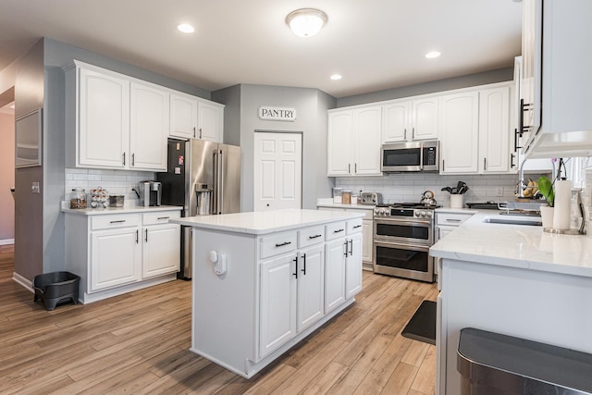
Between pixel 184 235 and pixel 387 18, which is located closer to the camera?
pixel 387 18

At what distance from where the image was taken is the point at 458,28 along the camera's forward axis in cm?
300

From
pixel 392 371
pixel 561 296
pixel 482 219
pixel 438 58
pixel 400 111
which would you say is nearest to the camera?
pixel 561 296

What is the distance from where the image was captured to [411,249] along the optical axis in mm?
4020

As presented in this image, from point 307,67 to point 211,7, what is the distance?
5.14 feet

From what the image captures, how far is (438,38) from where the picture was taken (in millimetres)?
3207

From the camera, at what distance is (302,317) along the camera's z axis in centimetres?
230

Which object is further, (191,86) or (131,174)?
(191,86)

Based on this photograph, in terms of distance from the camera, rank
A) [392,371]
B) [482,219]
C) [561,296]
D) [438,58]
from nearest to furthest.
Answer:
[561,296], [392,371], [482,219], [438,58]

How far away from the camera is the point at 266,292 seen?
1.94 meters

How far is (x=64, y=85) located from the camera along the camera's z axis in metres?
3.38

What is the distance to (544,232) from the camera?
6.03ft

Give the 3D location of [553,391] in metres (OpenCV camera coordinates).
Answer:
(0.70, 0.53, 0.85)

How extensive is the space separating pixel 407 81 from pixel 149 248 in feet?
13.4

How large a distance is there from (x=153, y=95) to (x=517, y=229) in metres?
3.98

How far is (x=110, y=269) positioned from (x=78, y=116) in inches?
63.5

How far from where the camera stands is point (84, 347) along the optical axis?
2.26m

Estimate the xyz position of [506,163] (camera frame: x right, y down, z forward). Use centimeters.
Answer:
(254, -41, 376)

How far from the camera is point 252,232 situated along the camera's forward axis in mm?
1824

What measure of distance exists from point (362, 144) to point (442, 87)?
134 centimetres

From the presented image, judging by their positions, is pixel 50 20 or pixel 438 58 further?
pixel 438 58

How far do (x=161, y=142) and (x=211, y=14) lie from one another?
1789 mm

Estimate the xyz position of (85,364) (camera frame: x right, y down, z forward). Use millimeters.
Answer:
(-1379, 1097, 2039)
